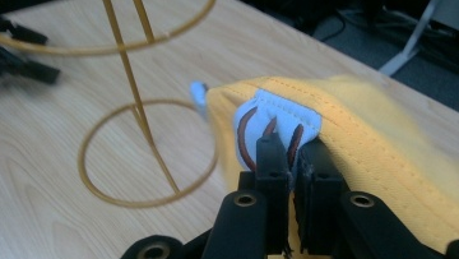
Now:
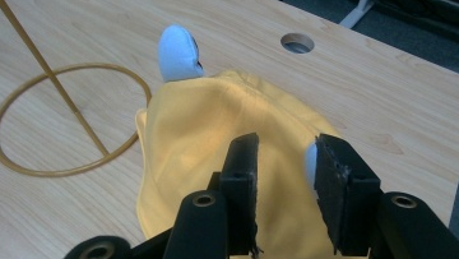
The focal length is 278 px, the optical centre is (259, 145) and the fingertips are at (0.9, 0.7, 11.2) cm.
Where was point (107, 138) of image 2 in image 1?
[178, 175]
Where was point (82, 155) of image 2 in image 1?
[155, 188]
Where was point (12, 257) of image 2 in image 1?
out of view
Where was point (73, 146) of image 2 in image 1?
[147, 178]
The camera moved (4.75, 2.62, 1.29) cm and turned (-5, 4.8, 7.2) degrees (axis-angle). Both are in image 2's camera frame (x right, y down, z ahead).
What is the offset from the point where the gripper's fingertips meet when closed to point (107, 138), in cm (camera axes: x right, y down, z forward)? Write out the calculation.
Same point in image 1: (178, 175)
Lens distortion: small
With the camera's turn undone = (178, 175) rotated by (5, -4.8, -7.2) degrees = (156, 163)
Parallax in x = 156 − 107 = 49 px
Pixels from centre = 156 − 259 = -103 px
Depth = (focal length × move right − pixels from centre × move ahead) ÷ parallax = (278 × 4.75 − (-103) × 1.29) ÷ 49 = (1320.5 − (-132.87)) ÷ 49 = 1453.37 ÷ 49 = 29.7 cm
Right of the camera = (x − centre x) × depth ÷ focal length = (107 − 259) × 29.7 ÷ 278 = -16.2 cm
Down from the camera = (y − centre y) × depth ÷ focal length = (138 − 145) × 29.7 ÷ 278 = -0.7 cm
From the fingertips = (right, down, depth) − fingertips = (-16.2, -0.7, 29.7) − (0.9, 0.7, 11.2) = (-17.1, -1.4, 18.5) cm
Between the fingers? no
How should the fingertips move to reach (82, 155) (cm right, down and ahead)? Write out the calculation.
Same point in image 1: (155, 188)
Lens distortion: small
With the camera's turn undone = (155, 188) rotated by (5, -4.8, -7.2) degrees = (134, 179)
Parallax in x = 134 − 82 = 52 px
Pixels from centre = 134 − 259 = -125 px
Depth = (focal length × move right − pixels from centre × move ahead) ÷ parallax = (278 × 4.75 − (-125) × 1.29) ÷ 52 = (1320.5 − (-161.25)) ÷ 52 = 1481.75 ÷ 52 = 28.5 cm
Right of the camera ≈ -18.3 cm
Down from the camera ≈ 1.0 cm
From the fingertips = (right, down, depth) − fingertips = (-18.3, 1.0, 28.5) − (0.9, 0.7, 11.2) = (-19.2, 0.3, 17.3) cm
Between the fingers? no
